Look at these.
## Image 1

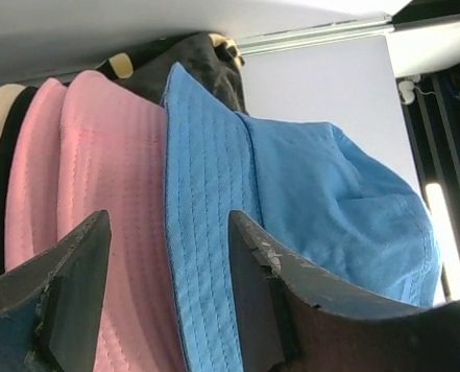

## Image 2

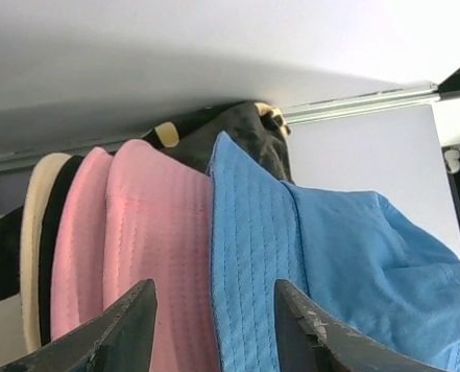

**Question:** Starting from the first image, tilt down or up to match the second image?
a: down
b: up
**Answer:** b

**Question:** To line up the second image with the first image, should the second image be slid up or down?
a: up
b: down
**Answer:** a

